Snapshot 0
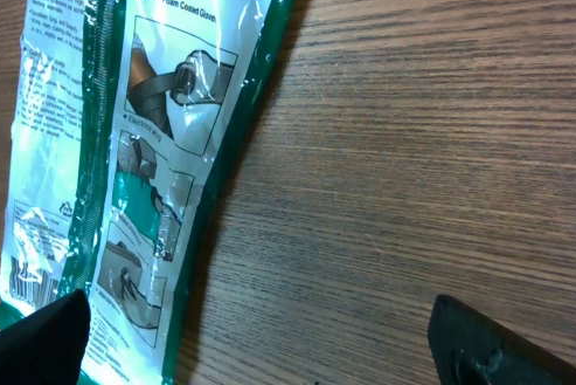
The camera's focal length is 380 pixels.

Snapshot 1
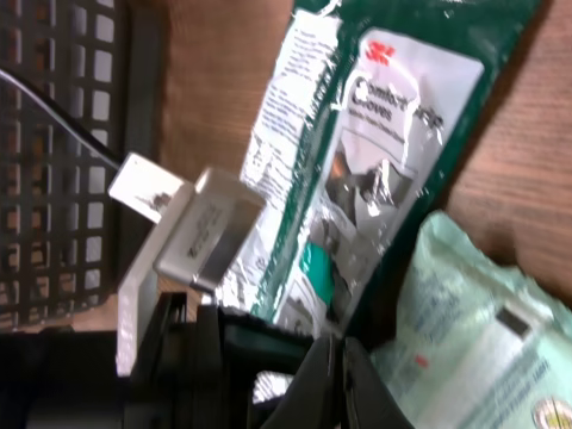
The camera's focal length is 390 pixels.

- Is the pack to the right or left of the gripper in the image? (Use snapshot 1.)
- right
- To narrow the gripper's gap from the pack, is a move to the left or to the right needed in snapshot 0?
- left
